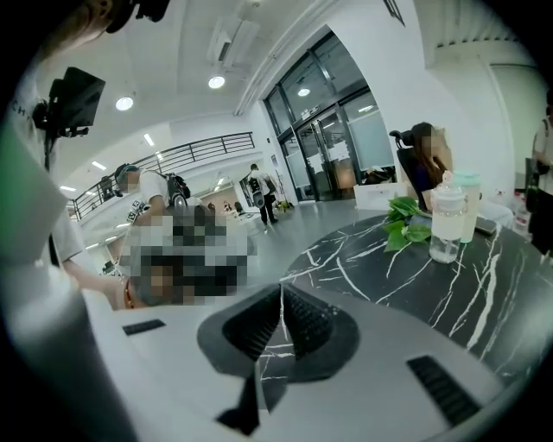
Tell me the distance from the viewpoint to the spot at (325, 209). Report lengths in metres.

3.38 meters

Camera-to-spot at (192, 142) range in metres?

3.89 meters

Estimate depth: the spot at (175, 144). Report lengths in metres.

3.62 meters

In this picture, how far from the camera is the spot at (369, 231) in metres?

0.45 meters

